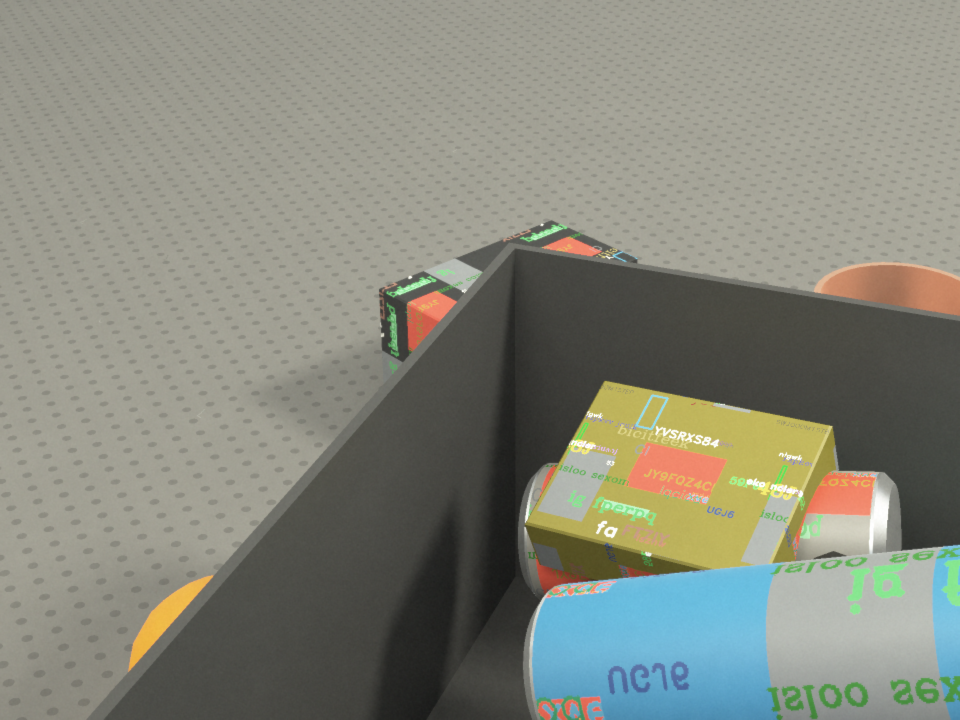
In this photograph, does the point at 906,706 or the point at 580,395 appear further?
the point at 580,395

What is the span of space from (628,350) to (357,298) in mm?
358

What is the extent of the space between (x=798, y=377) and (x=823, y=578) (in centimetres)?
21.3

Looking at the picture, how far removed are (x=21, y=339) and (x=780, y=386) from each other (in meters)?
0.497

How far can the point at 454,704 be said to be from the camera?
0.661 m

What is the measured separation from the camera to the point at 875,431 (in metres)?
0.629

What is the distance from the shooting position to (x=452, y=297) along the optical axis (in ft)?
2.724

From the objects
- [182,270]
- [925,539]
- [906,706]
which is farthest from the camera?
[182,270]

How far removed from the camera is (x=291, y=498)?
1.636 ft

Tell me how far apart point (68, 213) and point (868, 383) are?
0.655 meters

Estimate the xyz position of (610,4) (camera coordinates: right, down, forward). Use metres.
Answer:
(0.122, -0.332, 1.494)

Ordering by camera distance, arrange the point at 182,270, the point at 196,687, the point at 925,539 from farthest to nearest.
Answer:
1. the point at 182,270
2. the point at 925,539
3. the point at 196,687

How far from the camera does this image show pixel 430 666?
646 millimetres

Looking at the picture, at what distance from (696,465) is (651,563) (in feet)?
0.136

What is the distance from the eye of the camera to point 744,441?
0.570m

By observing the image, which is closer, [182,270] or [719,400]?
[719,400]

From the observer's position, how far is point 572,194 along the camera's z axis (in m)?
1.116

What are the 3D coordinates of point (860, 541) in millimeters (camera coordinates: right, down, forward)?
(130, 62, 547)

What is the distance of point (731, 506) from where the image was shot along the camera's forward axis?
551 mm

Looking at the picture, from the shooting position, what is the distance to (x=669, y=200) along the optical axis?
1.105m

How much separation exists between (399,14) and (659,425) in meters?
0.965

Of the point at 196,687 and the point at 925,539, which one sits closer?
the point at 196,687

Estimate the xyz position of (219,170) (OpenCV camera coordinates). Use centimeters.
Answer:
(-18.9, -13.8, 116.1)
